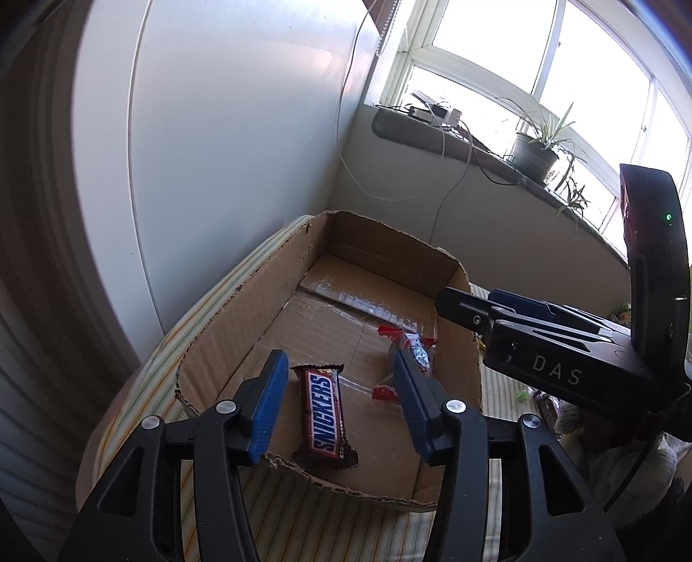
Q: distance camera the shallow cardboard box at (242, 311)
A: 17.2 cm
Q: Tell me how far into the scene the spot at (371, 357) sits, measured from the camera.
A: 22.7 cm
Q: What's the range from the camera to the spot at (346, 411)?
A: 18.1 cm
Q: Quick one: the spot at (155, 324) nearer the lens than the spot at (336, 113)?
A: yes
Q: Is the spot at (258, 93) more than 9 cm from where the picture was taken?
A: yes
